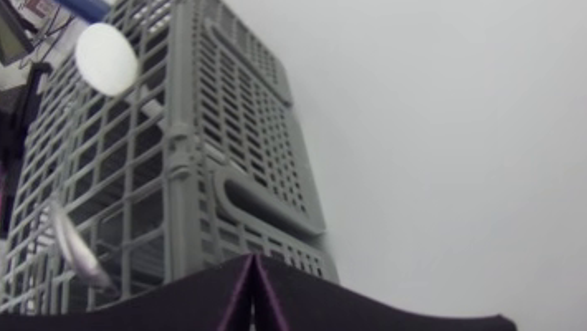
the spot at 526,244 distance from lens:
150 millimetres
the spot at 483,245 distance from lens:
162 millimetres
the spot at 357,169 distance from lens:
216 millimetres
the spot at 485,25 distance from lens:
207 millimetres
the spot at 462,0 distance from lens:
223 millimetres
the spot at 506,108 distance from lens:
181 millimetres
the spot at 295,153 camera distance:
217 millimetres
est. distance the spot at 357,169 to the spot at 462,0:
140 millimetres
